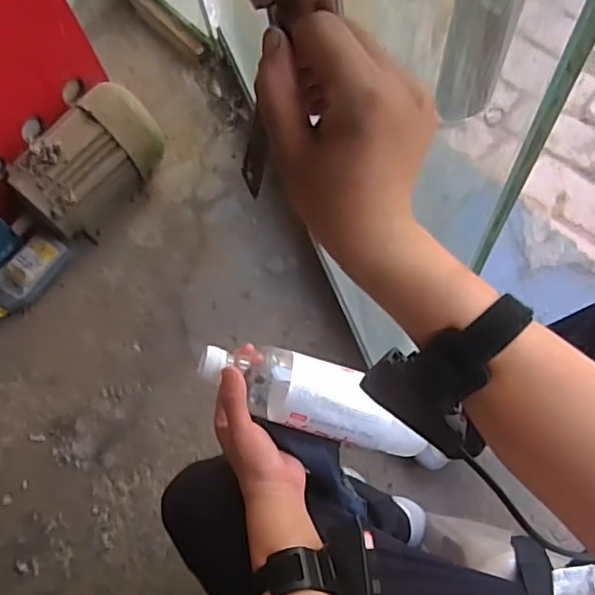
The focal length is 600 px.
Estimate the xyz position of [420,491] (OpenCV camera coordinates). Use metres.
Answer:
(0.216, 0.346, 1.004)

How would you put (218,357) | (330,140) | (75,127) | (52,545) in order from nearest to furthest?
(330,140)
(218,357)
(52,545)
(75,127)

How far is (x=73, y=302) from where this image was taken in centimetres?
123.9

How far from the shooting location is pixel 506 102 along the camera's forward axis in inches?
67.80

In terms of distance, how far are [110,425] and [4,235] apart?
0.416 metres

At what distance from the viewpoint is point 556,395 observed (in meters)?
0.293

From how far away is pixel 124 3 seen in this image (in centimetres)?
149.5

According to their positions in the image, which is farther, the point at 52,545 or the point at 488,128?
the point at 488,128

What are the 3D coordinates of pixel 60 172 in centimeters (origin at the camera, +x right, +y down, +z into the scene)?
(-43.0, -21.2, 115.2)

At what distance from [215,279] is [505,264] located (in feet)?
1.896

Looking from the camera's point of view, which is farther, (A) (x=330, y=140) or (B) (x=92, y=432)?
(B) (x=92, y=432)

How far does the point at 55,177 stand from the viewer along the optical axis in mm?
1150

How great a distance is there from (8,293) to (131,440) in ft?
1.263

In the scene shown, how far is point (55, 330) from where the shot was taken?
1.218m

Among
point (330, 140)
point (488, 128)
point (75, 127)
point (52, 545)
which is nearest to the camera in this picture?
point (330, 140)

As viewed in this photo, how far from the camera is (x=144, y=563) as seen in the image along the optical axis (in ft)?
3.378

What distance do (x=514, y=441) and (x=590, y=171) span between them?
1324mm

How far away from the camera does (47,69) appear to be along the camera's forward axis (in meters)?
1.181

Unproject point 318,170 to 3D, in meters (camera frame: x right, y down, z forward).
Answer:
(0.011, -0.060, 0.312)

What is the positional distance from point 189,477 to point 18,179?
32.15 inches

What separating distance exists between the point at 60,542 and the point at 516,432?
101.9 centimetres

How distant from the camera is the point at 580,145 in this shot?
57.87 inches

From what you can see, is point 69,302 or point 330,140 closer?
point 330,140
